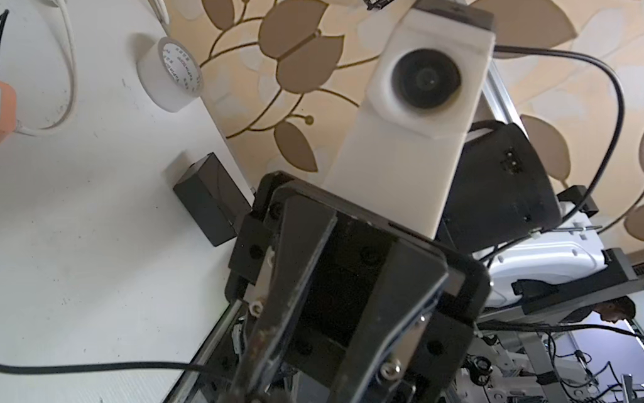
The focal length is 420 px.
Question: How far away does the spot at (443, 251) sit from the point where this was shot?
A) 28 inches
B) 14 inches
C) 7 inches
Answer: C

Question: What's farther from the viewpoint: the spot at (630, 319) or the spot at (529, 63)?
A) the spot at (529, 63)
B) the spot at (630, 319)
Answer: A

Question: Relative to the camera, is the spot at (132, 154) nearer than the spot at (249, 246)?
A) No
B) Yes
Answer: A

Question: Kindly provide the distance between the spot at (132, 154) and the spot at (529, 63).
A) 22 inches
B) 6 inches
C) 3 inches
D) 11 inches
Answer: A

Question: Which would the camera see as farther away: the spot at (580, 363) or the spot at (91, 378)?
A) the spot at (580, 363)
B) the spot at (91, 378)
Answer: A

